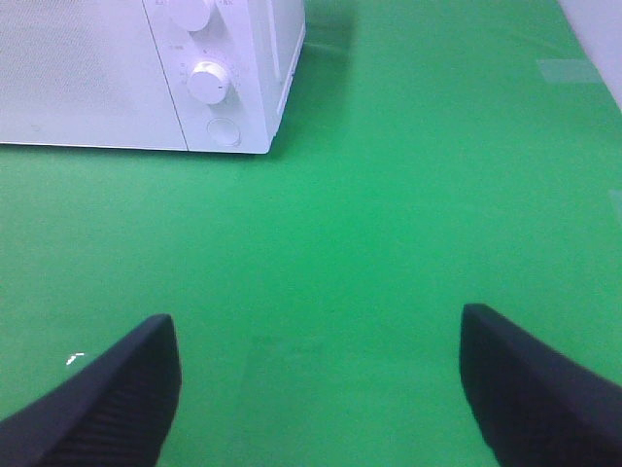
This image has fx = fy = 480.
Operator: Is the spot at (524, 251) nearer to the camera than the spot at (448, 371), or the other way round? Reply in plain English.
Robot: I'd say the spot at (448, 371).
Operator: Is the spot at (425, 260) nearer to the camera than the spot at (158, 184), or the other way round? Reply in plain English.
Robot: I'd say the spot at (425, 260).
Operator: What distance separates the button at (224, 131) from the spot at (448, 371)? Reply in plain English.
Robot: Close to 31.5 centimeters.
